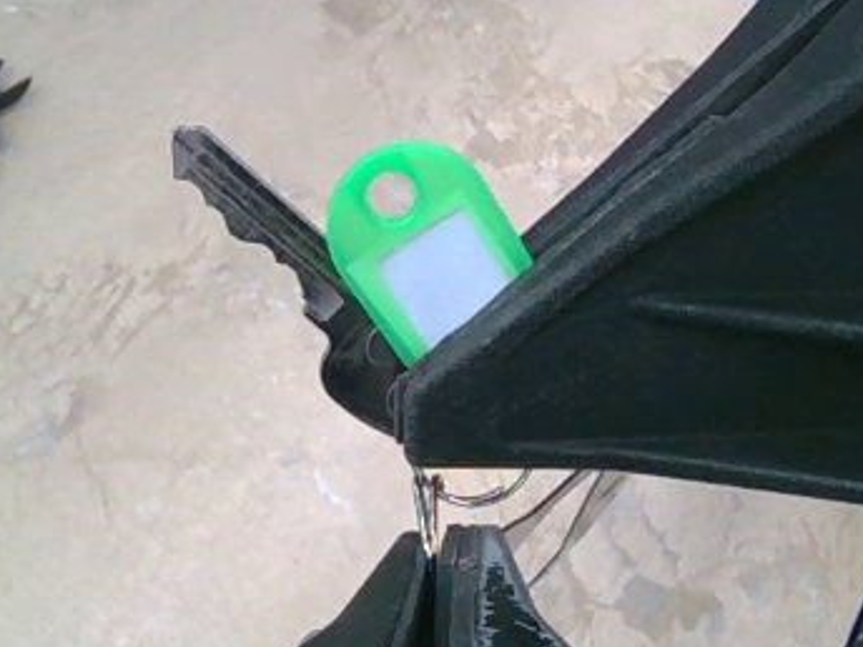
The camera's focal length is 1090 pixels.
**Starting your eye at the dark key blade in the image and moving it to the green key tag at x=430, y=254, does your gaze move right or left? Answer in JSON.**
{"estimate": "right"}

**Rotate the picture 270 degrees clockwise. Does the green key tag at x=430, y=254 end up above or below the dark key blade? Answer in JSON.**
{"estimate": "above"}

